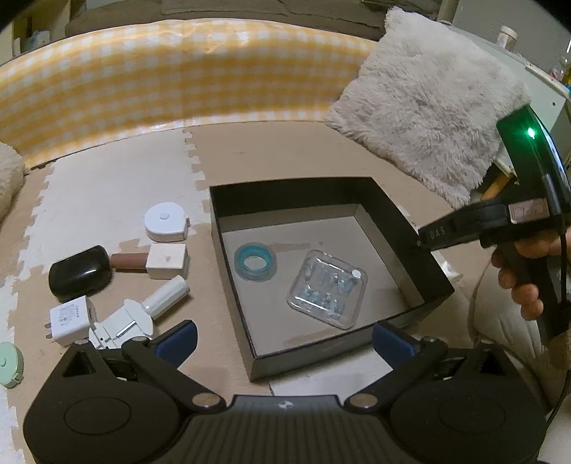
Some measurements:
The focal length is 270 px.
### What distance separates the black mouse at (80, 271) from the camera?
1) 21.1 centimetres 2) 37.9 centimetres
1

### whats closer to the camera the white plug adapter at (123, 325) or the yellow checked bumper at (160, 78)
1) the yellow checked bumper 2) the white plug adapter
2

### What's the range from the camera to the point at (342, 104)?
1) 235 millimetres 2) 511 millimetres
2

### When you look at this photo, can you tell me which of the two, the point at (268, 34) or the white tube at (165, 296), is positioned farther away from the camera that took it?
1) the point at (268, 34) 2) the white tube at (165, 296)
1

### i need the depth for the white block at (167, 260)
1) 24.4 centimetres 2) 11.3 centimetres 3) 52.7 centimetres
1

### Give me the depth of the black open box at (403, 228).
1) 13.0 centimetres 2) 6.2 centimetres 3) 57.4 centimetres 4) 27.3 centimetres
4

